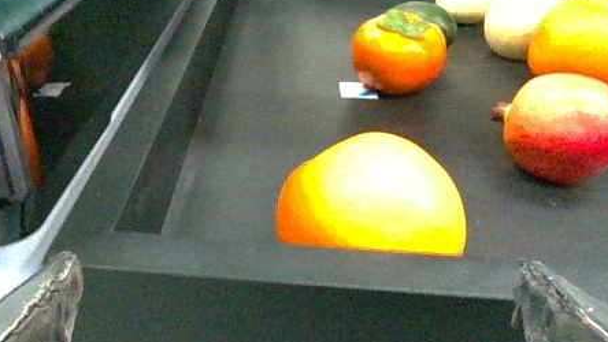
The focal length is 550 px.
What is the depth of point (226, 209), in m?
0.353
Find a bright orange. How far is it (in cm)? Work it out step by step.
Pixel: (373, 192)
Endpoints: (284, 185), (459, 196)
Span in the image = sqrt((459 - 284)^2 + (196 - 185)^2) = 175 px
Real span: about 8.3 cm
Distance from the camera = focal length * real span / span in the image = 550 * 8.3 / 175 = 26.1 cm
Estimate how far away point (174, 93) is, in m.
0.342
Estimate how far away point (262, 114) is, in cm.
48.3
